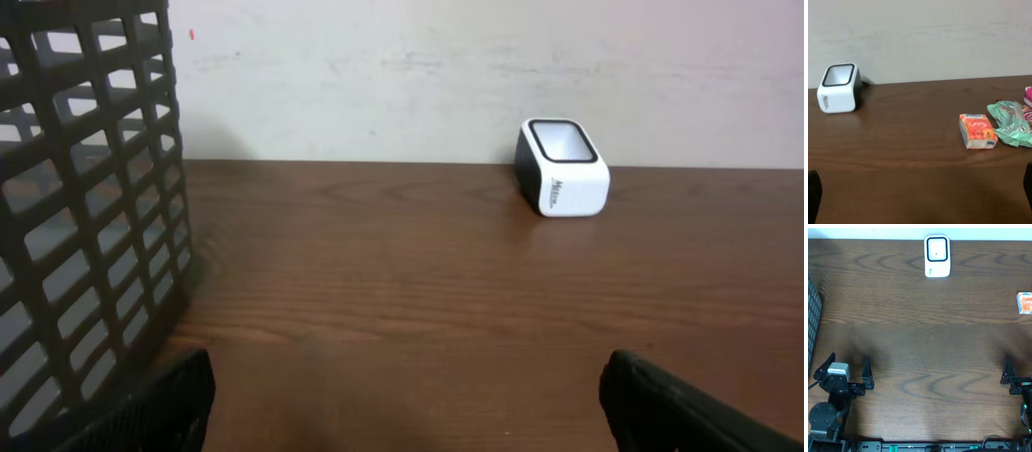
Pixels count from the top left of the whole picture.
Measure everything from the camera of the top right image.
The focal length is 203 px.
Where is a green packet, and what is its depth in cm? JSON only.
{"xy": [1013, 124], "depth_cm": 34.7}
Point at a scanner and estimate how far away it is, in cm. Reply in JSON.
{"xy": [837, 88], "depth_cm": 46.5}
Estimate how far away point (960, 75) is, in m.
0.605
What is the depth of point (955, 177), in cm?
30.4
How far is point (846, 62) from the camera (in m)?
0.595
